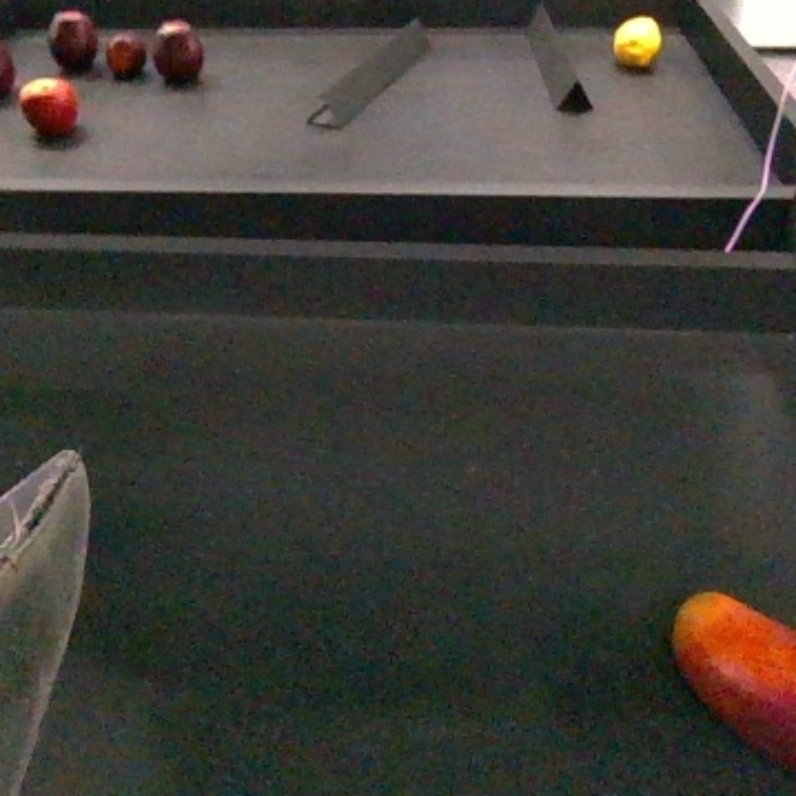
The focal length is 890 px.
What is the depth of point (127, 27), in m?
1.49
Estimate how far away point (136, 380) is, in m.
0.76
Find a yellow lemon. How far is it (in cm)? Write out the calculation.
Location: (637, 41)
Endpoints: (637, 16), (637, 72)
Span in pixels = 72 - 16 = 56 px
Physical span ≈ 8.0 cm
Depth = focal length · physical span / span in pixels = 890 · 8.0 / 56 = 127.1 cm
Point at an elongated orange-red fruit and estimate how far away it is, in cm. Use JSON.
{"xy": [777, 688], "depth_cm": 46.1}
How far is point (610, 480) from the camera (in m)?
0.65
